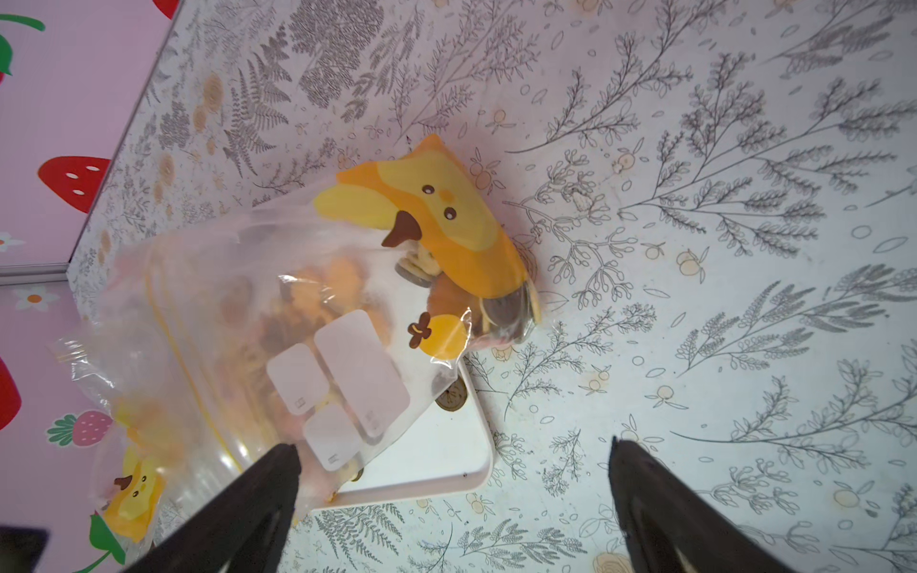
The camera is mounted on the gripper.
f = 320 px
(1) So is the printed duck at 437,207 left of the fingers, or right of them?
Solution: Hmm, left.
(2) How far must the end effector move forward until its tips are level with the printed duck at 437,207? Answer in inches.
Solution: Approximately 4.9 inches.
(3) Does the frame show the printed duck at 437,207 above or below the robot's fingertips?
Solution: In the frame, the printed duck at 437,207 is above the robot's fingertips.
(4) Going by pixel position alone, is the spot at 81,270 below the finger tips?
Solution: No.
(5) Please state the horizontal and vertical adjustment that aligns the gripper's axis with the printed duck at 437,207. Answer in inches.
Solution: It's 0.4 inches left and 1.5 inches up.
